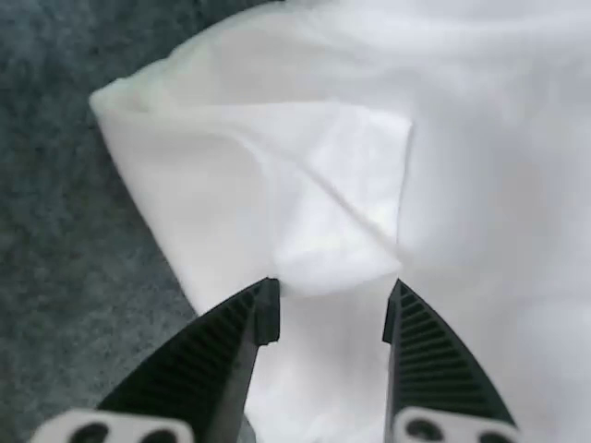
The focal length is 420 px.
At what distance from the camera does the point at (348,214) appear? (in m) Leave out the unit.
0.133

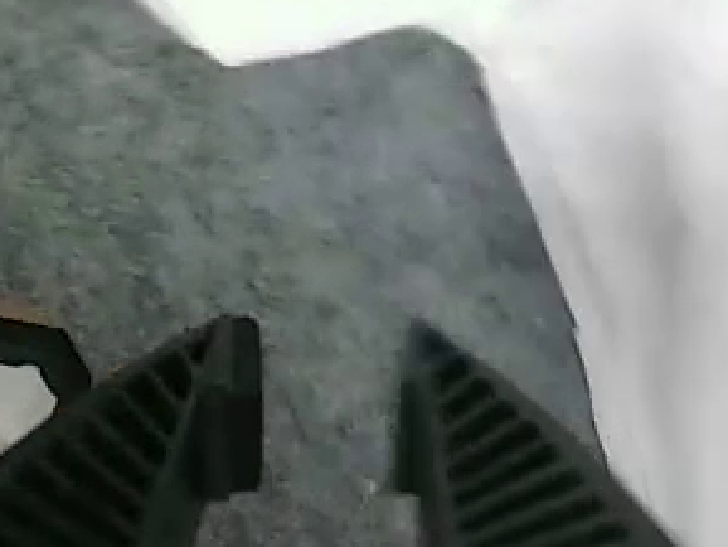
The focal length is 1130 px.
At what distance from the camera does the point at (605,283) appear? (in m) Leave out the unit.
0.196

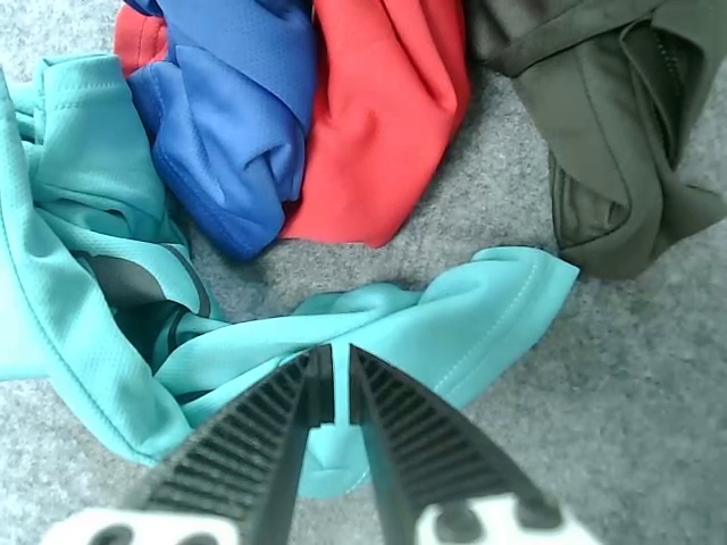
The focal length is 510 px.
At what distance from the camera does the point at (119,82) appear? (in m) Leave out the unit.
0.203

